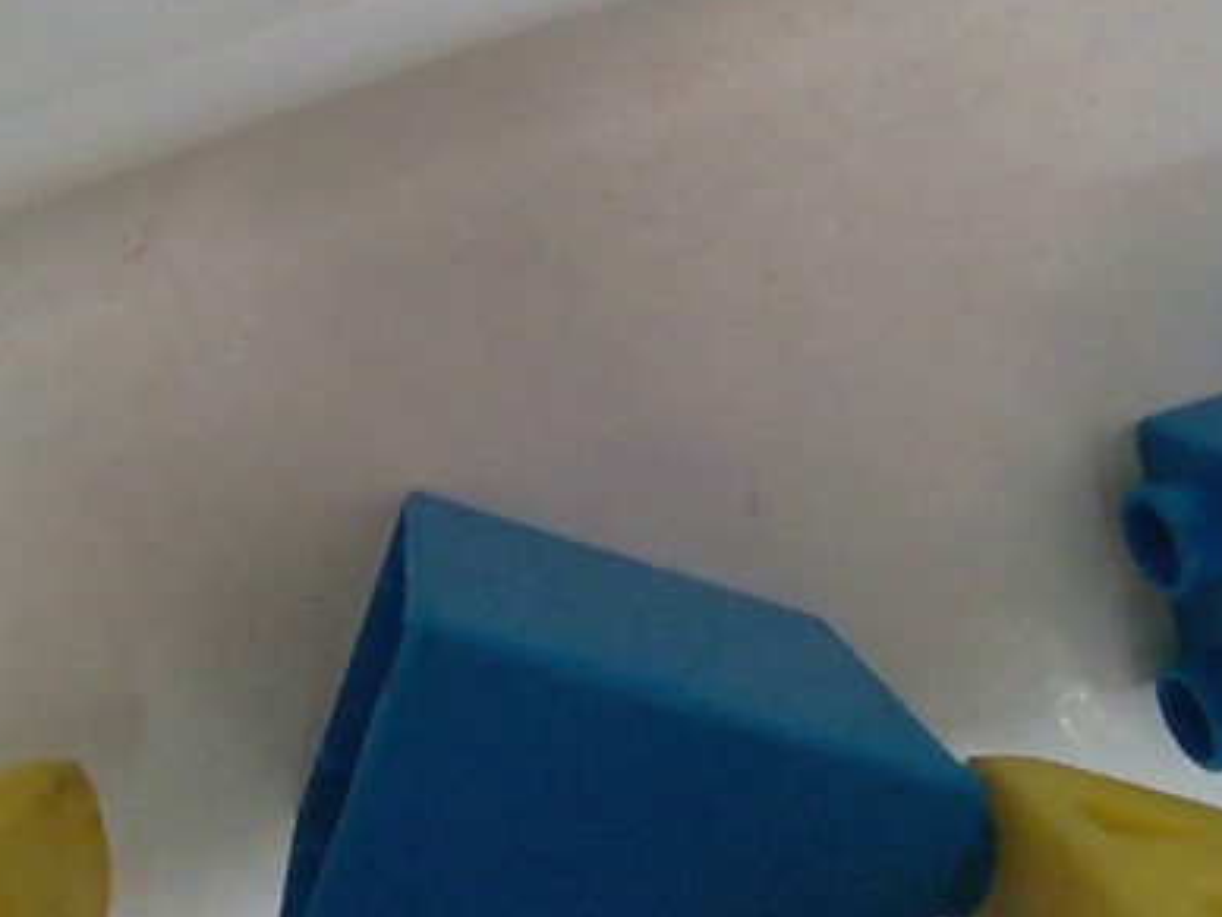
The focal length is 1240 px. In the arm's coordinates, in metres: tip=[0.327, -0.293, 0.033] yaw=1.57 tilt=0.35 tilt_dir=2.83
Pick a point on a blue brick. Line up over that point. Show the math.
Blue brick: pixel (596, 871)
Going straight down, the gripper lands at: (523, 825)
Gap right in the image ≈ 0.003 m
Gap up in the image ≈ 0.006 m (as if seen from straight overhead; perspective puts the point's pixel below the landing spot)
Image right, in the arm's axes = (cos(yaw), sin(yaw)) = (cos(1.57), sin(1.57)) = (0.001, 1.000)
Image up, in the arm's axes = (-sin(yaw), cos(yaw)) = (-1.000, 0.001)
Move = gap right × image right + gap up × image up = 0.003 × (0.001, 1.000) + 0.006 × (-1.000, 0.001) = (-0.006, 0.003) m
New position = tip + move = (0.327, -0.293) + (-0.006, 0.003) = (0.321, -0.290) m
Length of the move = √((-0.006)² + 0.003²) = 0.007 m
Lined up already (within 0.02 m)? 0.007 < 0.02, so yes
